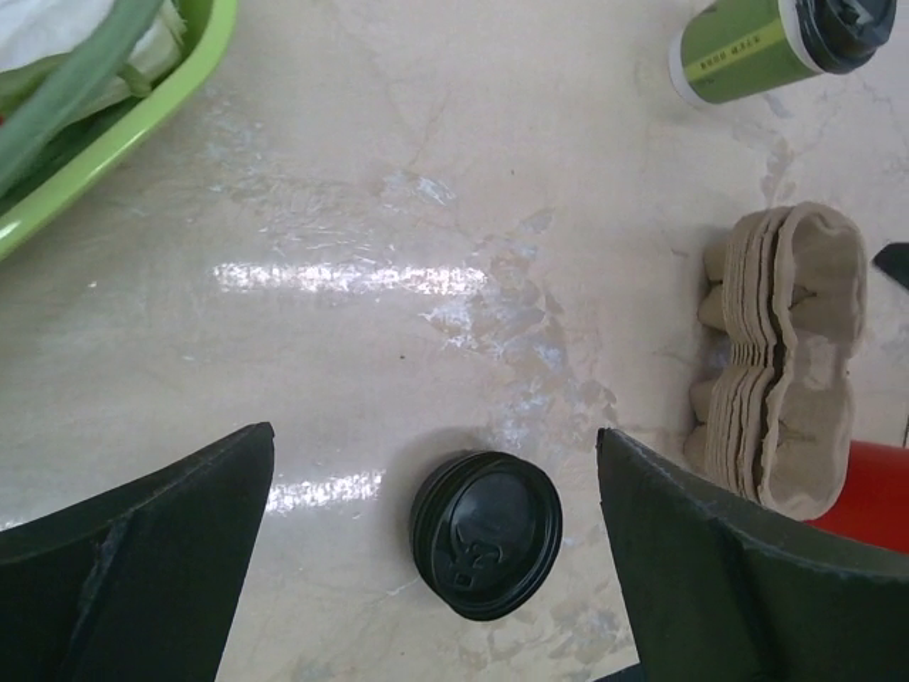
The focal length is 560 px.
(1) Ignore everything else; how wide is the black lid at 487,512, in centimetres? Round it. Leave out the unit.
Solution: 9
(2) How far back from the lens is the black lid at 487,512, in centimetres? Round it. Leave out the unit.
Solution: 32
